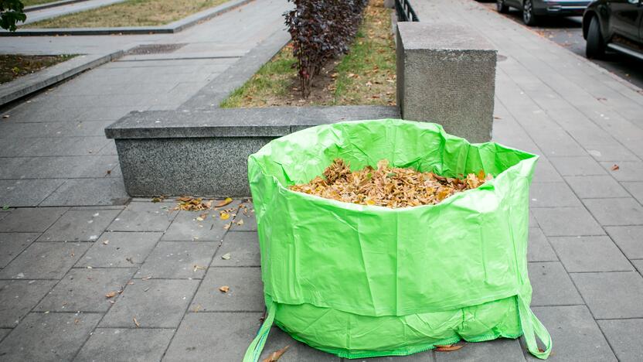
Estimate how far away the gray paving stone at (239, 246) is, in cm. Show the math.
Edges: (214, 258), (259, 258)
True size ≈ 33.4 cm
Apparent size = 259 − 214 = 45 px
Focal length ≈ 530 px
Distance = focal length × true size / apparent size = 530 × 33.4 / 45 = 393.4 cm
